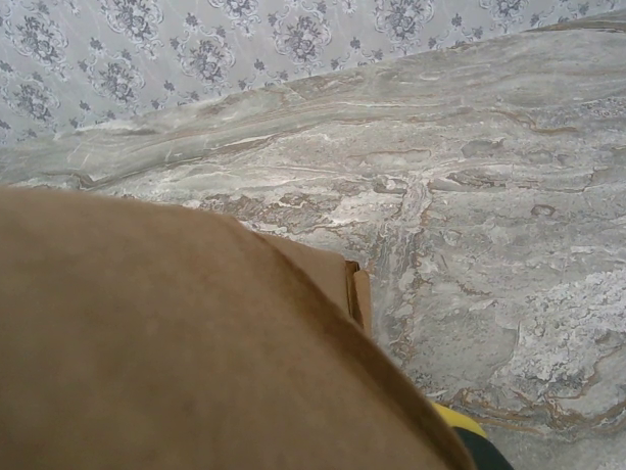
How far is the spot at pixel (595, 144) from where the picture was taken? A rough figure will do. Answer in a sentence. The spot at pixel (595, 144) has a depth from the camera of 0.29m.
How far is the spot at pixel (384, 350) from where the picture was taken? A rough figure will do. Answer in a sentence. The spot at pixel (384, 350) has a depth from the camera of 0.22m.
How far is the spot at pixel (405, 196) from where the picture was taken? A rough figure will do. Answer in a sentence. The spot at pixel (405, 196) has a depth from the camera of 0.30m.
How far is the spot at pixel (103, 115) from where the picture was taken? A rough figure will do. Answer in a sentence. The spot at pixel (103, 115) has a depth from the camera of 0.51m.
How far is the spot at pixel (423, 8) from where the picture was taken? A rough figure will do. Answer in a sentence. The spot at pixel (423, 8) has a depth from the camera of 0.44m.
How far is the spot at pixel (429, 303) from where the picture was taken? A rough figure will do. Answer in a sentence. The spot at pixel (429, 303) has a depth from the camera of 0.23m.
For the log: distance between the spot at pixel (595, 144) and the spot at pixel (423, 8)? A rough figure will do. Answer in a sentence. A string stretched from the spot at pixel (595, 144) to the spot at pixel (423, 8) would measure 0.25m.
